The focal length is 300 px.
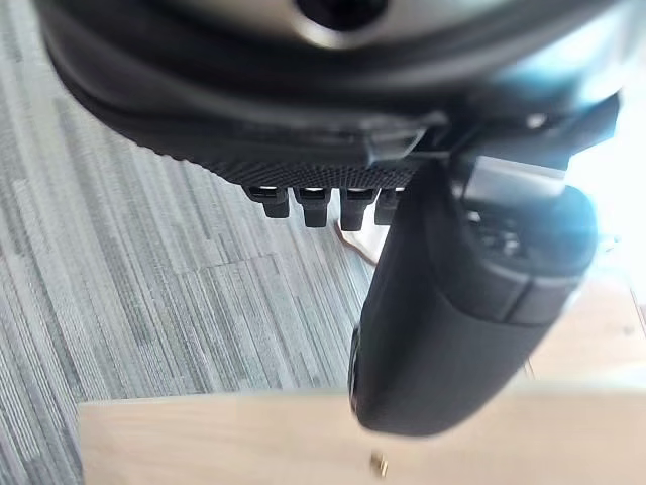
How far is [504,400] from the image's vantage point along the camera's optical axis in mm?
109

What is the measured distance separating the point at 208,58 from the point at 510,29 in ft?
0.12

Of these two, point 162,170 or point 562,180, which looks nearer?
point 562,180

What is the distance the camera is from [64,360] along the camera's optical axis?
0.53 metres

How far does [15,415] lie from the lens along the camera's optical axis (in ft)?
1.53

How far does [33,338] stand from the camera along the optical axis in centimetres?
51.0

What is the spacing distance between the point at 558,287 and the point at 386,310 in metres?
0.03

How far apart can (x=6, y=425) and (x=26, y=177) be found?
0.44 m

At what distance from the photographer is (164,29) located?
0.123 ft

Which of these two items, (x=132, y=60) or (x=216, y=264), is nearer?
(x=132, y=60)

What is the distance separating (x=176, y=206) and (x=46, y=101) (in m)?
0.32

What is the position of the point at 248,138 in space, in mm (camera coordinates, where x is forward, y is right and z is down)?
(50, -14, -20)

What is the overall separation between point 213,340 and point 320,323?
1.210 feet

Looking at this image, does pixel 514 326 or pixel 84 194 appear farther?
pixel 84 194

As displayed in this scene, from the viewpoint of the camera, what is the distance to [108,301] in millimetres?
607

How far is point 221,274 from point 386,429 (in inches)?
31.46

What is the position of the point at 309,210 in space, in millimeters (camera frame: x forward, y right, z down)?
(160, -14, -25)

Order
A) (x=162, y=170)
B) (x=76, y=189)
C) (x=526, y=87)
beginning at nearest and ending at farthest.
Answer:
(x=526, y=87), (x=76, y=189), (x=162, y=170)

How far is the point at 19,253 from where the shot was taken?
0.53 meters

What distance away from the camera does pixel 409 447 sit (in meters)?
0.11

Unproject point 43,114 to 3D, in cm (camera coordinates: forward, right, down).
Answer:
(60.8, -59.6, -29.4)

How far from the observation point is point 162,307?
0.68m

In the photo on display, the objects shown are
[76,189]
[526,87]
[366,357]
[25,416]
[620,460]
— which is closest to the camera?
[526,87]
